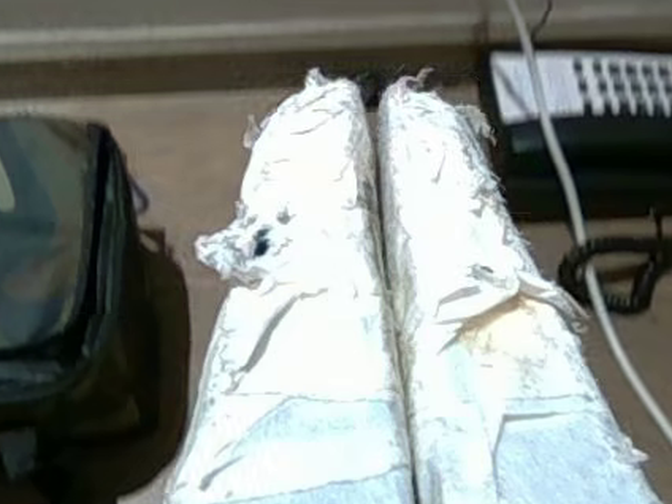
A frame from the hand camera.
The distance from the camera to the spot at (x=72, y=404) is 65.8cm.
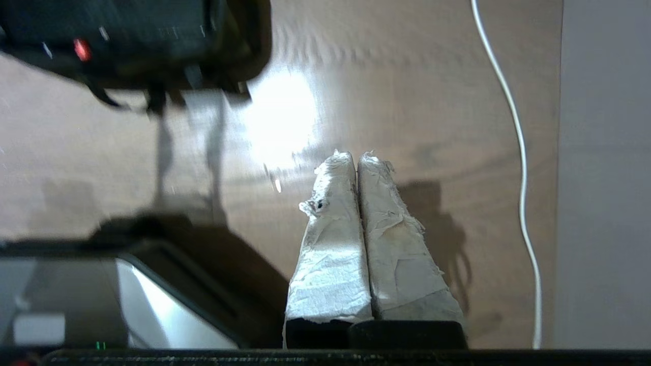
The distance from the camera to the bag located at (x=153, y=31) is 40.7cm.
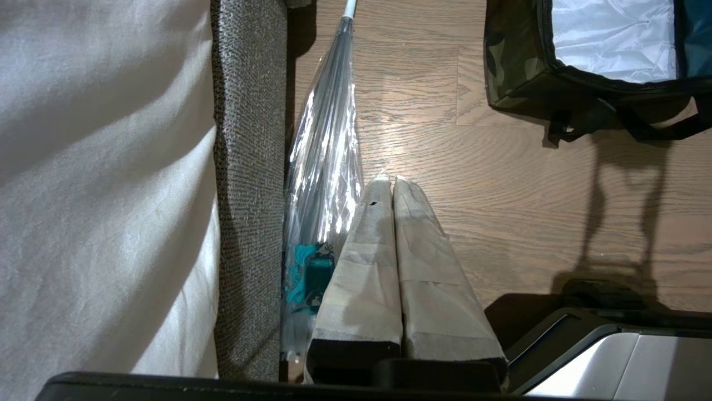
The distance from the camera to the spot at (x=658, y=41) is 57.7cm.
